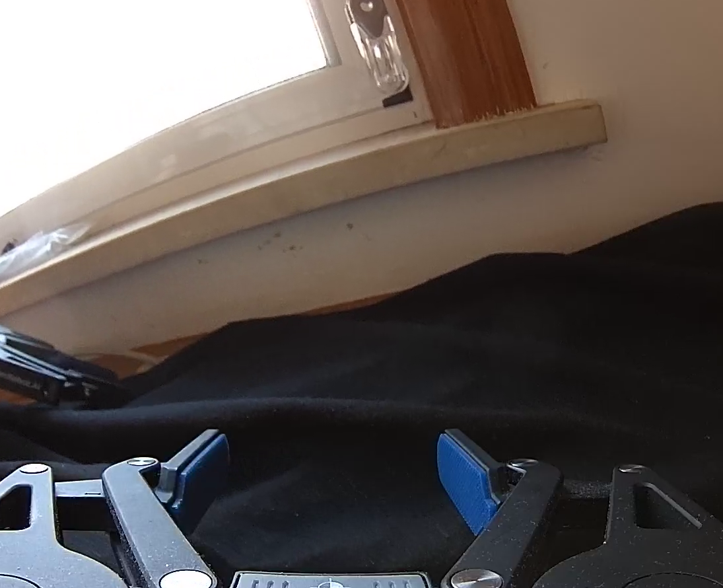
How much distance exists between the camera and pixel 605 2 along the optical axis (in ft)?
0.982

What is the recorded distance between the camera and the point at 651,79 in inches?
12.42

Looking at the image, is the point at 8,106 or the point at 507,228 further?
the point at 8,106

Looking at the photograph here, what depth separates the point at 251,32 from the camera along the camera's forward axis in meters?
0.457

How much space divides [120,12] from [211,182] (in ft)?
0.813

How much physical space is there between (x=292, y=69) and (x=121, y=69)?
20.8cm

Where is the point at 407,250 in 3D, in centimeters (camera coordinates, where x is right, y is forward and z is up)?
(3.6, 39.0, 3.4)

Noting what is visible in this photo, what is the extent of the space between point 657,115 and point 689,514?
1.193 ft

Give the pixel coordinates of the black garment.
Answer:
(454, 356)

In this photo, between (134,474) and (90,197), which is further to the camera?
(90,197)

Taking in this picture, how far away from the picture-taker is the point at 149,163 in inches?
19.50

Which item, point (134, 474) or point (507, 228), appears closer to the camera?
point (134, 474)

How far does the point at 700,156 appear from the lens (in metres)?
0.330

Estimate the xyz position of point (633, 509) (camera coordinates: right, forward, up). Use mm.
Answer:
(47, 70, -36)

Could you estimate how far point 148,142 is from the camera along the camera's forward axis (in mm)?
488

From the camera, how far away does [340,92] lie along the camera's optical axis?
450mm

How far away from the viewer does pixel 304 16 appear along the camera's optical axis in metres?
0.444

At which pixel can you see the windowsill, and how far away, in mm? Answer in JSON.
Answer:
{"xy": [322, 170], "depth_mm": 339}

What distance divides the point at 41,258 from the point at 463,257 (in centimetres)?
42.6
